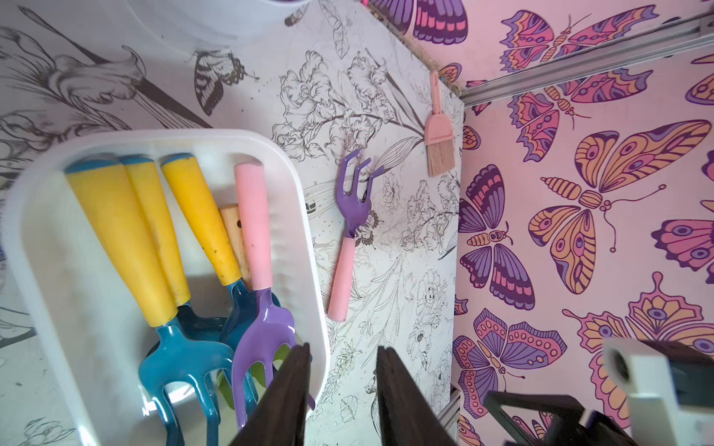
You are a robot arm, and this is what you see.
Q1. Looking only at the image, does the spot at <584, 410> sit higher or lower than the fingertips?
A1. The spot at <584, 410> is lower in the image.

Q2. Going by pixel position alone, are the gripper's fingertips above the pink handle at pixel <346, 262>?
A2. No.

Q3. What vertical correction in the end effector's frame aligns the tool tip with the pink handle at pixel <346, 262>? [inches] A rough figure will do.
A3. It's 4 in down.

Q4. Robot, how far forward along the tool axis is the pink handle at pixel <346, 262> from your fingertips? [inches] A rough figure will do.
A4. I'd say 8 in.

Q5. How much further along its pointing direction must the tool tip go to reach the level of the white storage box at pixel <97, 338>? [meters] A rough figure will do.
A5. 0.06 m along the approach axis.

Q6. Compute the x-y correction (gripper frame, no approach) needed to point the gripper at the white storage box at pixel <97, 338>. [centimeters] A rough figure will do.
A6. Go 18 cm left and 6 cm down.

